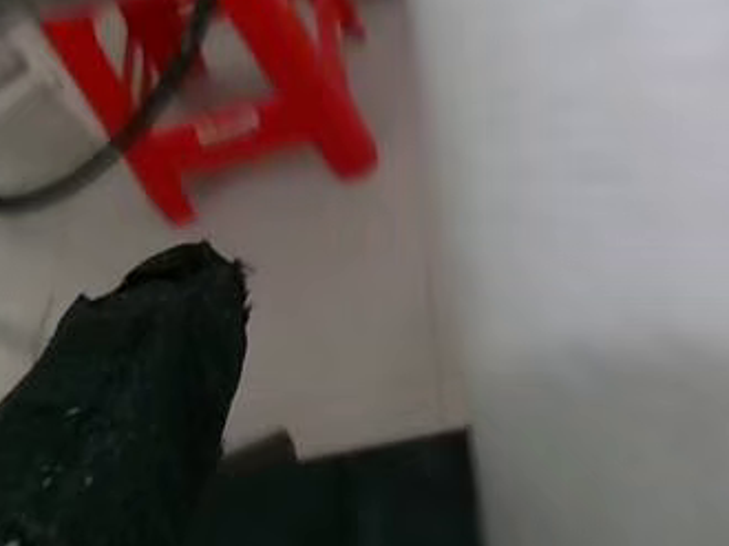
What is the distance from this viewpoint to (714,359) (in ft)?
0.249

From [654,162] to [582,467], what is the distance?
0.090ft

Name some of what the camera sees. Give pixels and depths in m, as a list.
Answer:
- leg [617, 217]: 0.078 m

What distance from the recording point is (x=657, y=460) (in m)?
0.076

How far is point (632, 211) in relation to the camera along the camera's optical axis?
0.077 m

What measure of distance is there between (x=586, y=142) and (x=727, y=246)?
0.051 ft

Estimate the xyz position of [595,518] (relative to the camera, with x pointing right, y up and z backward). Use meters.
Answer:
(0.020, -0.021, -0.079)

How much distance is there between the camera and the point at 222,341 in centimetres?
9.8

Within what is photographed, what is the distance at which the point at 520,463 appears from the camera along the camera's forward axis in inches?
3.28

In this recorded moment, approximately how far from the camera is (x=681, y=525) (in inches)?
3.03

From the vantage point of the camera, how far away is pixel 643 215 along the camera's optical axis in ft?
0.253

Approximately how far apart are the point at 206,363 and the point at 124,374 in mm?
15

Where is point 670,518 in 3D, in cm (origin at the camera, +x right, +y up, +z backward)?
(2.6, -2.1, -7.7)

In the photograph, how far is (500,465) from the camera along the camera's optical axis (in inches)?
3.39
